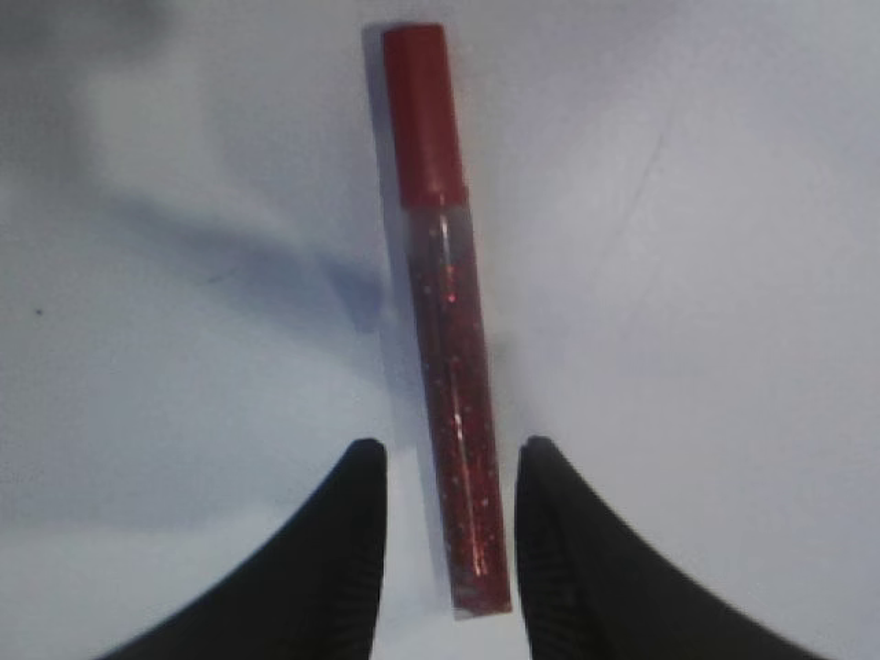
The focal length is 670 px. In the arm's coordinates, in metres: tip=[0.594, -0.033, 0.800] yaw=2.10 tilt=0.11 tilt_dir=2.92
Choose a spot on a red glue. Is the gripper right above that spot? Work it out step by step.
Red glue: pixel (444, 316)
Going straight down, the gripper lands at: (443, 425)
Offset right in the picture ≈ 0.000 m
Offset up in the picture ≈ 0.024 m
Picture right, in the arm's axes = (cos(yaw), sin(yaw)) = (cos(2.10), sin(2.10)) = (-0.505, 0.863)
Picture up, in the arm's axes = (-sin(yaw), cos(yaw)) = (-0.863, -0.505)
Move = offset right × picture right + offset up × picture up = 0.000 × (-0.505, 0.863) + 0.024 × (-0.863, -0.505) = (-0.021, -0.012) m
New position = tip + move = (0.594, -0.033) + (-0.021, -0.012) = (0.573, -0.045) m
Length of the move = √((-0.021)² + (-0.012)²) = 0.024 m
Lined up (within 0.02 m)? 0.024 ≥ 0.02, so no
